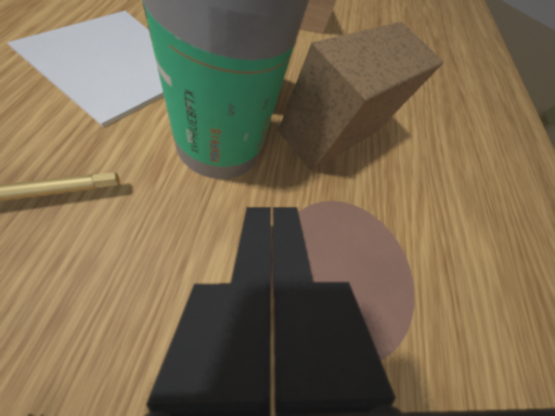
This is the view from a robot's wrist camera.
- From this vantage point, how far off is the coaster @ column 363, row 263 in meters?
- 0.142 meters
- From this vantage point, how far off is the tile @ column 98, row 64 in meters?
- 0.148 meters
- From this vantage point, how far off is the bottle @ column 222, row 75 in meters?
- 0.078 meters
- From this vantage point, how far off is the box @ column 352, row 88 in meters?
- 0.109 meters
